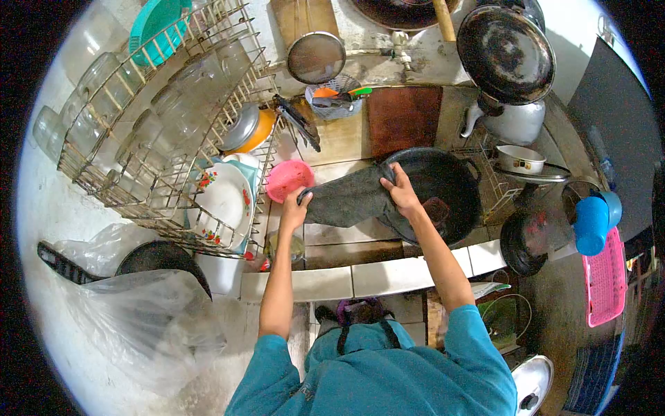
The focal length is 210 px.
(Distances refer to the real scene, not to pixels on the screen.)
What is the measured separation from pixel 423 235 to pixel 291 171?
2.311 feet

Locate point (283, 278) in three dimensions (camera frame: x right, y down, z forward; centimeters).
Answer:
(-13.3, 14.8, 43.7)

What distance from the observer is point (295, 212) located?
505 mm

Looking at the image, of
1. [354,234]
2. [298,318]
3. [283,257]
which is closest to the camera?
[283,257]

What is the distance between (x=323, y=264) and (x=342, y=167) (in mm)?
461

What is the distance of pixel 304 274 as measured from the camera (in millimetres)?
639

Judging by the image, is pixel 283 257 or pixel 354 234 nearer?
pixel 283 257

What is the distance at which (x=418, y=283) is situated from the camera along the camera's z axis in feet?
2.068

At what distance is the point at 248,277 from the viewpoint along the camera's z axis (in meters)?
0.678

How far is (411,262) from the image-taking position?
647 millimetres

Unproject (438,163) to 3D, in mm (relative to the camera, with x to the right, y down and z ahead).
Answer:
(357, -177, 733)

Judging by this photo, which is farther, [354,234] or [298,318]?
[298,318]

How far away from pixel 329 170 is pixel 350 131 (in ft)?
0.770

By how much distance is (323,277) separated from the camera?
63.5 centimetres

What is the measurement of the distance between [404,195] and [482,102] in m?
0.509

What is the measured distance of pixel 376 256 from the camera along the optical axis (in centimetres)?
82.6

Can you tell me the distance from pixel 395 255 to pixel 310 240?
0.356 metres

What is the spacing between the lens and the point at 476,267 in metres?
0.591

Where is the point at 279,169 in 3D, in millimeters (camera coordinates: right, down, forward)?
(-301, -192, 950)

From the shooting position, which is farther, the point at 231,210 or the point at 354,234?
the point at 354,234

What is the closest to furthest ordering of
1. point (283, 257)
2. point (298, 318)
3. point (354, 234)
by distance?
1. point (283, 257)
2. point (354, 234)
3. point (298, 318)

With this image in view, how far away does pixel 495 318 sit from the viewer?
60.3 centimetres

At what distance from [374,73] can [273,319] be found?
754mm
